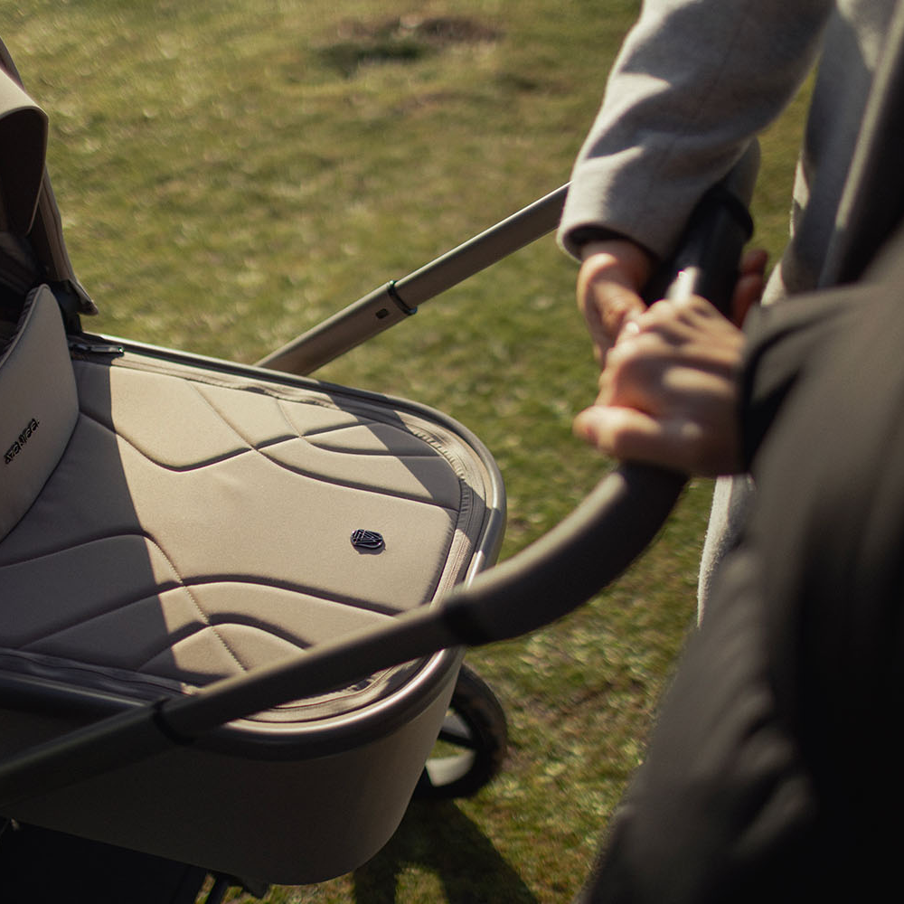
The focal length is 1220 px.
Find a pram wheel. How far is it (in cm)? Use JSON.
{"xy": [466, 741], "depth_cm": 123.5}
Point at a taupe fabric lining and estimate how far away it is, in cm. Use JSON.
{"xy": [216, 529], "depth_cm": 100.5}
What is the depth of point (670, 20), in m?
0.744
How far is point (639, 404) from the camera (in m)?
0.568
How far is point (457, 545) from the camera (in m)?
0.995
